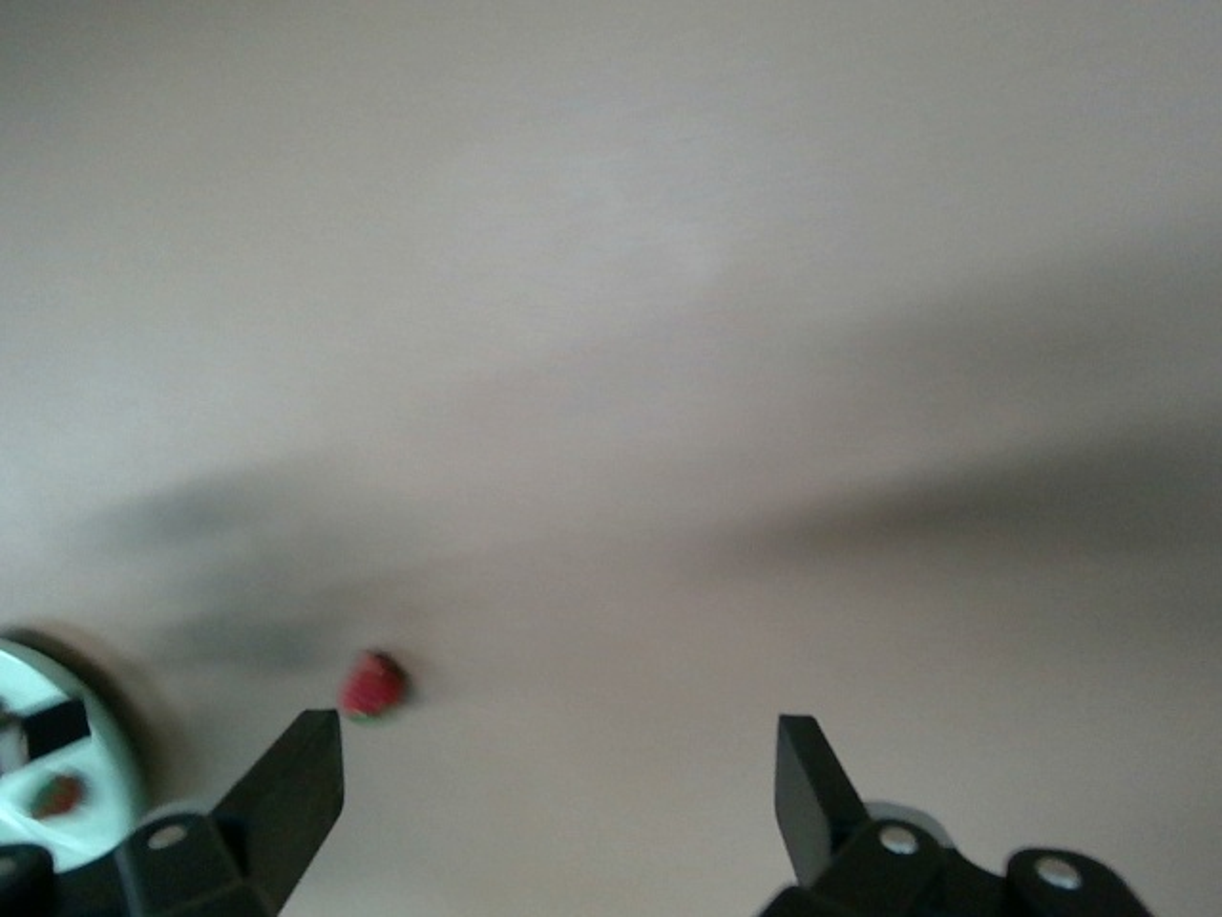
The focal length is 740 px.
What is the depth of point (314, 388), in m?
0.37
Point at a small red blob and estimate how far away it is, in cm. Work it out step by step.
Pixel: (373, 682)
Edges: (351, 666), (394, 709)
Apparent size = √((394 − 351)² + (709 − 666)²) = 61 px
Actual size ≈ 3.4 cm
Distance = focal length × actual size / apparent size = 740 × 3.4 / 61 = 41.2 cm
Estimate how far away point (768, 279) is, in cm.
29.3
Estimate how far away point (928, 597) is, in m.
0.30
